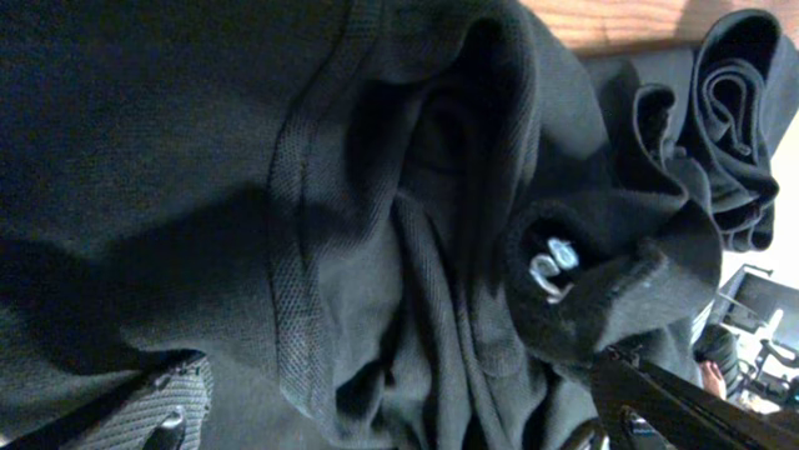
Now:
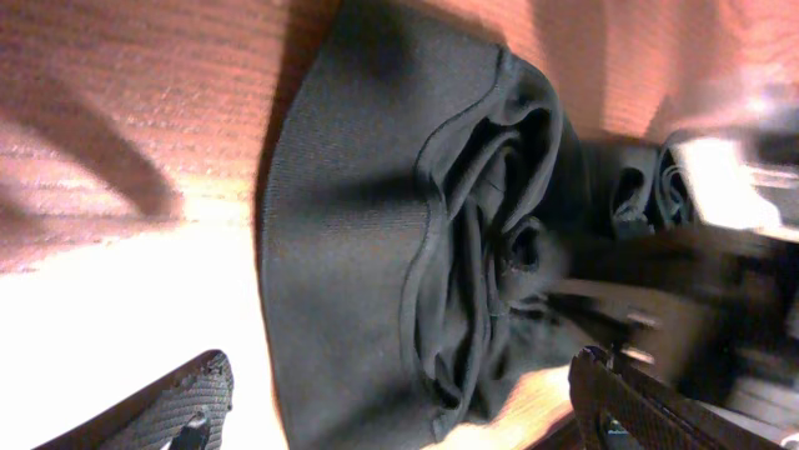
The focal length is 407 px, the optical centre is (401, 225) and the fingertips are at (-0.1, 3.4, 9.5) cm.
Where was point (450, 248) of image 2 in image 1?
[390, 269]
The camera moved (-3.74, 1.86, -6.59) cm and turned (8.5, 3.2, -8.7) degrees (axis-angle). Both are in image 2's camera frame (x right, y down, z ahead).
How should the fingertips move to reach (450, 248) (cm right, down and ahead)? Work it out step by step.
In image 1: (390, 269)
Lens distortion: small
Without the rotation = (390, 269) rotated by (-8.5, -3.2, 8.7) degrees = (355, 328)
Parallax in x = 355 - 450 = -95 px
Pixels from centre = 355 - 401 = -46 px
Depth = (focal length * move right - pixels from centre * move ahead) / parallax = (407 * (-3.74) - (-46) * (-6.59)) / (-95) = (-1522.18 - 303.14) / (-95) = -1825.32 / (-95) = 19.2 cm
Right of the camera = (x - centre x) * depth / focal length = (450 - 401) * 19.2 / 407 = 2.3 cm
Down from the camera = (y - centre y) * depth / focal length = (248 - 225) * 19.2 / 407 = 1.1 cm
Offset = (right, down, depth) - fingertips = (2.3, 1.1, 19.2) - (-0.1, 3.4, 9.5) = (2.4, -2.3, 9.7) cm
Would closing now pinch that exact spot? no
